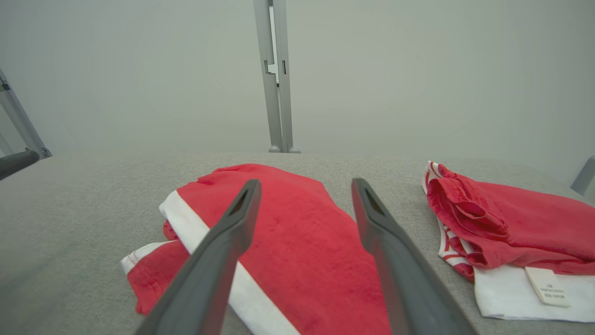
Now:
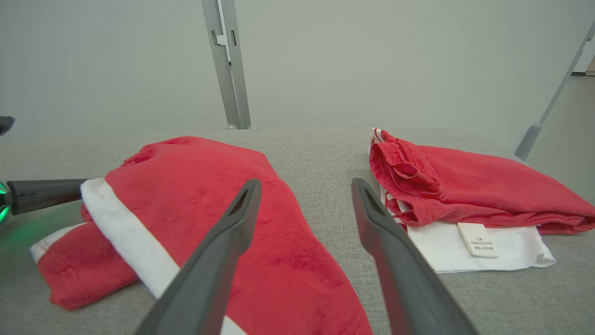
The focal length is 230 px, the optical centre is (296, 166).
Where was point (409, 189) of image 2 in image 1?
[474, 229]
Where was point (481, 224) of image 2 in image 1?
[550, 270]
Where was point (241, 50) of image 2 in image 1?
[290, 78]
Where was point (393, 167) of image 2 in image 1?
[455, 205]
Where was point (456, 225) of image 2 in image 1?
[524, 269]
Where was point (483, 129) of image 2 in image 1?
[537, 159]
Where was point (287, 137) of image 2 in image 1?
[337, 164]
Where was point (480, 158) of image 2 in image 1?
[545, 199]
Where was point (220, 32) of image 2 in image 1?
[272, 62]
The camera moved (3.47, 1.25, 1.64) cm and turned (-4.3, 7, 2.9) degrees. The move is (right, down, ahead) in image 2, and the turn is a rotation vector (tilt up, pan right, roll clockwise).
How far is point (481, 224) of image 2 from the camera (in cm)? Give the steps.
Match in image 1: (550, 270)
Lens distortion: too large to triangulate
Estimated depth: about 20.7 cm
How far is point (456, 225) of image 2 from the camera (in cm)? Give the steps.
Match in image 1: (524, 269)
Lens distortion: too large to triangulate
Estimated depth: about 20.8 cm
